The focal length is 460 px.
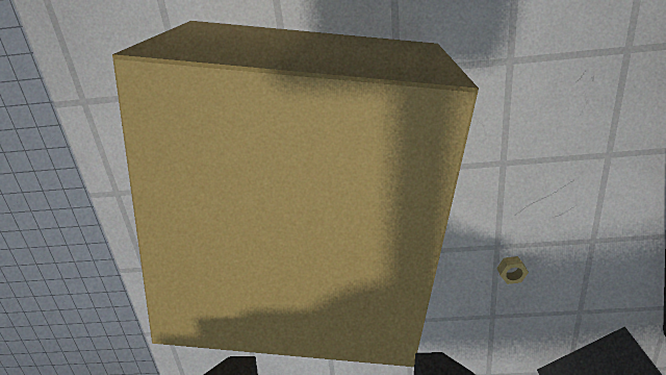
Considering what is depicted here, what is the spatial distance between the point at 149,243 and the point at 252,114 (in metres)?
0.047

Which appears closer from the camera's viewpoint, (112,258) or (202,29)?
(202,29)

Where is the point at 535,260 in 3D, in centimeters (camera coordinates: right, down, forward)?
(8.2, 3.0, 18.5)

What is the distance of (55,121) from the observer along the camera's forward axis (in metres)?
1.048

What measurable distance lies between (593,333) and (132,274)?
203mm

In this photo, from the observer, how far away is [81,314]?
4.326 ft

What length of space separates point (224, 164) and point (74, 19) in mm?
86

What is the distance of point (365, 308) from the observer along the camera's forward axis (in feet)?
0.419

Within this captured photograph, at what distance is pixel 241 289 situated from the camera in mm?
126

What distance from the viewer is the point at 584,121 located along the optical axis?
0.158 metres

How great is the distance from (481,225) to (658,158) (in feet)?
0.213

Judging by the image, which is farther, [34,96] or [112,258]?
[112,258]

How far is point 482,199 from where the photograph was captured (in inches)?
6.82

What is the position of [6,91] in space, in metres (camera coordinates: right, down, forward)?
(-0.727, -0.214, 1.019)

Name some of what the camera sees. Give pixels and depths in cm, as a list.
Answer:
- nut (514,275): 18.6 cm
- box (291,186): 11.1 cm

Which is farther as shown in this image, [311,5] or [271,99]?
[311,5]

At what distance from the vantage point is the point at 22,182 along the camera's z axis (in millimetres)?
1126

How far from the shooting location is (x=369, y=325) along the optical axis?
0.131 meters
